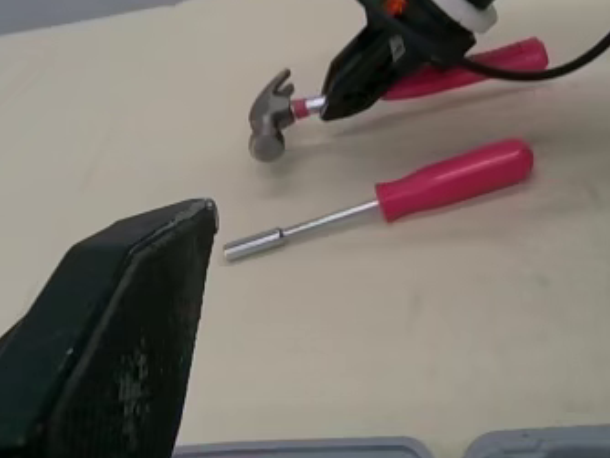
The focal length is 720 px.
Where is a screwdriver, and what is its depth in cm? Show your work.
Location: (497, 166)
Edges: (225, 256), (531, 154)
Size in the image = √((531 − 225)² + (256 − 154)²) = 323 px
Real size ≈ 16.8 cm
Distance = focal length × real size ÷ size in the image = 720 × 16.8 ÷ 323 = 37.4 cm
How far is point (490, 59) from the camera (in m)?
0.418
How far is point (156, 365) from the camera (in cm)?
7.6
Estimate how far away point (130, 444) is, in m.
0.070
